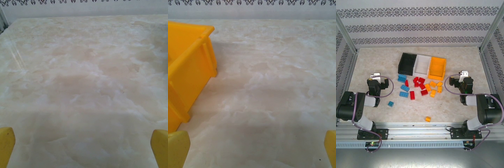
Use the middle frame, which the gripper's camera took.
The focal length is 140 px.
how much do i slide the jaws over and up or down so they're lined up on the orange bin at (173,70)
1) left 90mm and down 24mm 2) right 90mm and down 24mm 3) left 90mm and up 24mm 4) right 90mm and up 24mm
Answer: 3) left 90mm and up 24mm
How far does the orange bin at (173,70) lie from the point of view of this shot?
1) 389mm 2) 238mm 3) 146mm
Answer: 3) 146mm
